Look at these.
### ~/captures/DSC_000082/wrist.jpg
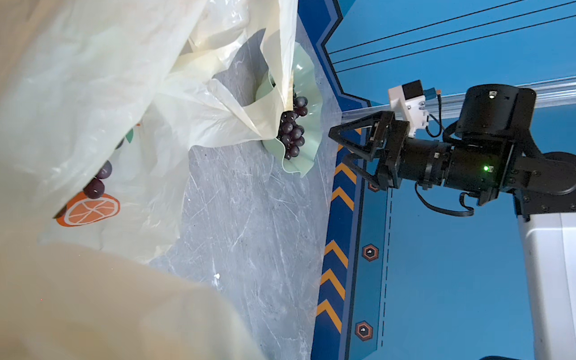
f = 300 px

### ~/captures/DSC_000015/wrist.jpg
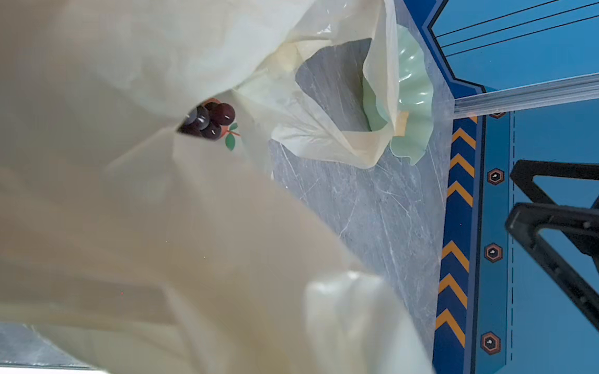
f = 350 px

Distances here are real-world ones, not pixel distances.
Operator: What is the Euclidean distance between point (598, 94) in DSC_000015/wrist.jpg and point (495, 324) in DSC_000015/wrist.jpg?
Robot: 594 mm.
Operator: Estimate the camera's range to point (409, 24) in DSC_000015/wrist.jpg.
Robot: 764 mm.
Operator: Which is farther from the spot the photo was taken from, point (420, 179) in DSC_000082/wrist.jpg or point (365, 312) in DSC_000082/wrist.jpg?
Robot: Point (365, 312) in DSC_000082/wrist.jpg.
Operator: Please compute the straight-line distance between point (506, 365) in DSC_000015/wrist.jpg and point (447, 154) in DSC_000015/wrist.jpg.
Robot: 485 mm.
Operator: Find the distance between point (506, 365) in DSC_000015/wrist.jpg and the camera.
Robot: 747 mm.
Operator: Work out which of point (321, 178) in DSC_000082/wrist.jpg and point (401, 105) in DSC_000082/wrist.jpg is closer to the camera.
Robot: Point (401, 105) in DSC_000082/wrist.jpg.
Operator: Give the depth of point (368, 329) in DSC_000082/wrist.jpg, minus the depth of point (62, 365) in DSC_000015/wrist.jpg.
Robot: 552 mm.
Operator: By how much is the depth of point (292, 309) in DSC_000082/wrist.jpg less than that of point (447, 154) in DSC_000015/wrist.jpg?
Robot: 218 mm.
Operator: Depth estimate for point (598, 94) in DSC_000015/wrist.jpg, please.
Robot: 796 mm.
